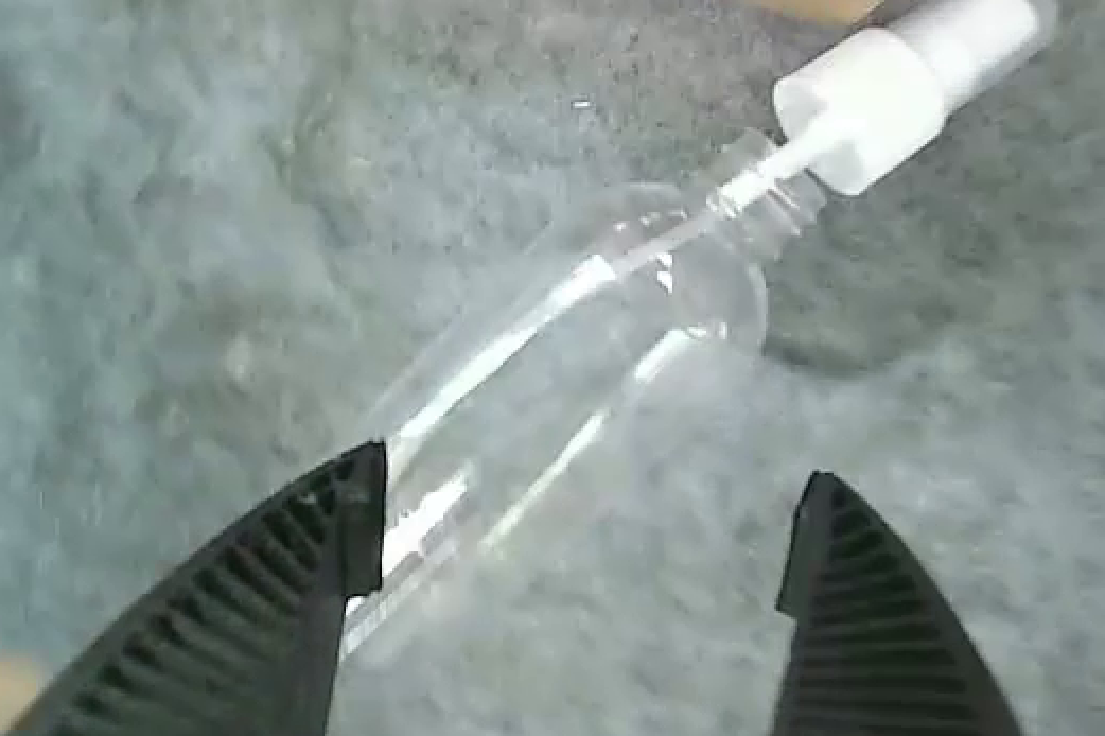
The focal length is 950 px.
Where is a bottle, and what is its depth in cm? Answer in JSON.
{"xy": [637, 302], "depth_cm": 19.1}
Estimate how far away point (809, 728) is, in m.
0.084
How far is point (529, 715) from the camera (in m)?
0.205
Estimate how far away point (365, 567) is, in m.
0.123
